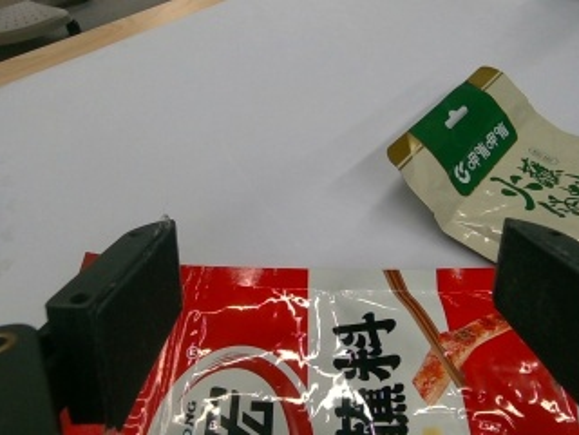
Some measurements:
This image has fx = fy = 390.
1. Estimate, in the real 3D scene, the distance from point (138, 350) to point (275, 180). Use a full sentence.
Point (275, 180) lies at a distance from point (138, 350) of about 167 mm.
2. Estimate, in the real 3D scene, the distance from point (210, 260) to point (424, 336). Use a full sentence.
Point (424, 336) lies at a distance from point (210, 260) of about 108 mm.
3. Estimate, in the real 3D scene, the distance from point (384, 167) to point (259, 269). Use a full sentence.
Point (259, 269) lies at a distance from point (384, 167) of about 105 mm.
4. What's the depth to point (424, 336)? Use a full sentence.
The distance from the camera to point (424, 336) comes out to 157 mm.
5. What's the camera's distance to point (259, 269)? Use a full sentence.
From where the picture was taken, point (259, 269) is about 184 mm away.
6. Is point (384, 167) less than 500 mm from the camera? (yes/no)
yes
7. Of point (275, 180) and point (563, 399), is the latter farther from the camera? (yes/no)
no
